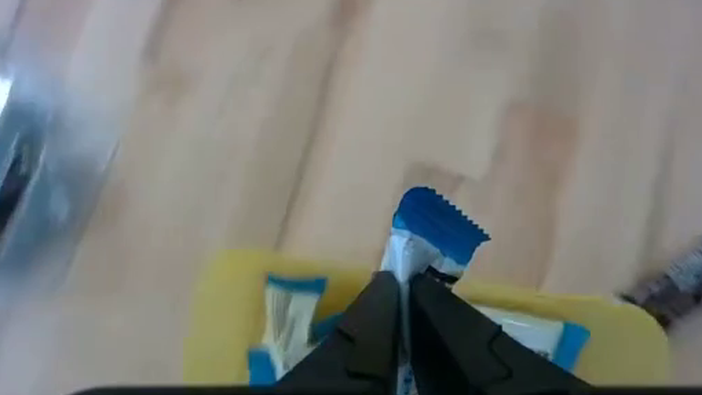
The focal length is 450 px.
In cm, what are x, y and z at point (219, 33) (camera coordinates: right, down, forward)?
(-8.1, -10.1, 28.0)

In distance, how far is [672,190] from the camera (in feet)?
0.759

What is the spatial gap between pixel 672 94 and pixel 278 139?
221mm

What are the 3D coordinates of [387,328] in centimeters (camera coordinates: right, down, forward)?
(0.6, 2.2, 7.4)

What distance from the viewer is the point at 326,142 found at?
0.260 metres

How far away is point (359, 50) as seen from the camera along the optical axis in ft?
0.875

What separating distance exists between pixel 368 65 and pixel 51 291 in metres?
0.230

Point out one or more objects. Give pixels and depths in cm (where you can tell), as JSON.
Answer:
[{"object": "blue bar", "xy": [431, 233]}, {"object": "yellow bin", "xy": [238, 324], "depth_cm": 24.2}]

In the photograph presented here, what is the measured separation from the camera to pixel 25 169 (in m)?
0.271

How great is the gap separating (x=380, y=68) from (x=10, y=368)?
0.917ft

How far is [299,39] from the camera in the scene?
0.895 ft

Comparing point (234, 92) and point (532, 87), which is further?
point (234, 92)

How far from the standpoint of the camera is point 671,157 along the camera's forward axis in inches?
9.23

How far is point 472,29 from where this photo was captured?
0.854 ft

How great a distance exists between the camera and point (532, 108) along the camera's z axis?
248 millimetres

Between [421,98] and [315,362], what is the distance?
0.215 meters
